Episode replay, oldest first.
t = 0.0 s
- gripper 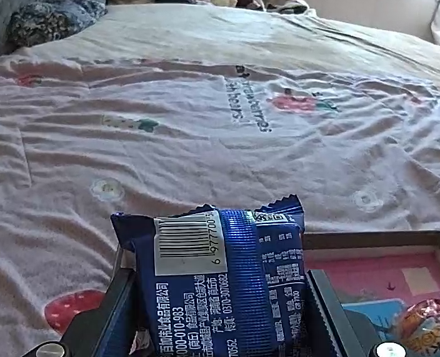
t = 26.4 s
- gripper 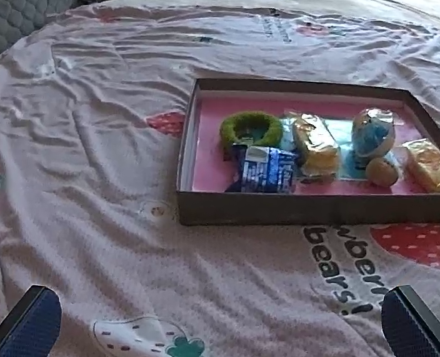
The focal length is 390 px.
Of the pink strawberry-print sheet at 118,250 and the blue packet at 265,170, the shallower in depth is the pink strawberry-print sheet.
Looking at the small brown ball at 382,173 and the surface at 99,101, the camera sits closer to the small brown ball at 382,173.
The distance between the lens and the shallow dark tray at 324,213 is 13.3 inches.
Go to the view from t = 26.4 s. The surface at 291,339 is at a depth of 9.6 inches.
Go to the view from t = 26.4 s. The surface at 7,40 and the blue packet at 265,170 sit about 29.6 inches from each other.
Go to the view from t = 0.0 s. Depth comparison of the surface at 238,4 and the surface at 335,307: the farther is the surface at 238,4.
